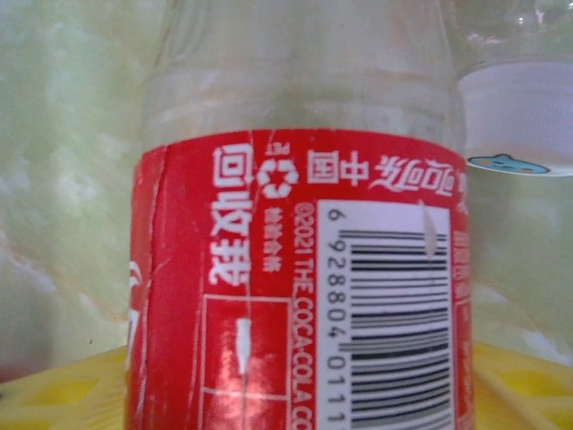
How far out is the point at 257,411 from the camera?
39 mm

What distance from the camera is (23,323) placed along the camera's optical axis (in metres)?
0.11

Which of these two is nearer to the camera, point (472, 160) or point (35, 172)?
point (472, 160)

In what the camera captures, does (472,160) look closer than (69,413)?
No

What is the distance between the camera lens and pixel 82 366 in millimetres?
75

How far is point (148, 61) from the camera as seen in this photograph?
11.4 cm

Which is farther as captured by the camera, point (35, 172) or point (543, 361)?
point (35, 172)

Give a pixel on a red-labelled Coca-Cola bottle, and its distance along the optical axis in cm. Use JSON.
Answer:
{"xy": [295, 270], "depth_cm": 4.0}

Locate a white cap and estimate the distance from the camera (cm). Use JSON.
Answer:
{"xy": [515, 116], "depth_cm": 7.0}

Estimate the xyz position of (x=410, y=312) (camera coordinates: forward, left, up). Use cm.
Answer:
(4.2, -1.5, -1.2)

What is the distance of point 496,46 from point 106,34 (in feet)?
0.41

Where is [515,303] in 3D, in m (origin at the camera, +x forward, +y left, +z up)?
(0.094, -0.061, -0.024)

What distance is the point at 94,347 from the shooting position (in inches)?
4.18

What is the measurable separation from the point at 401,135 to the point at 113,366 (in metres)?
0.07

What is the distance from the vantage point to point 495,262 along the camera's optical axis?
95 millimetres

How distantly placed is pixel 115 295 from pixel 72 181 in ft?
0.13

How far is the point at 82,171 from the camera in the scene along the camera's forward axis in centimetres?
11.3

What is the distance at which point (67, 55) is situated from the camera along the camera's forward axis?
0.386ft

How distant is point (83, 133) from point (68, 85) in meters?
0.02
